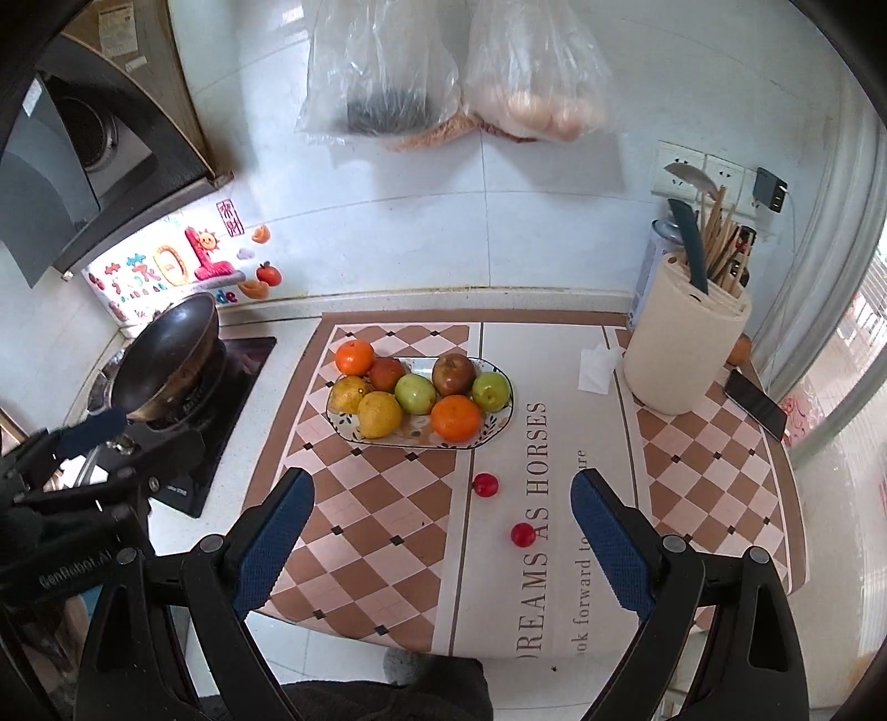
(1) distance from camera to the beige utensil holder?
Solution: about 33.9 centimetres
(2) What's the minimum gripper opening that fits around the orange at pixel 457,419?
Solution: about 6.3 centimetres
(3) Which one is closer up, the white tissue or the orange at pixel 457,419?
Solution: the orange
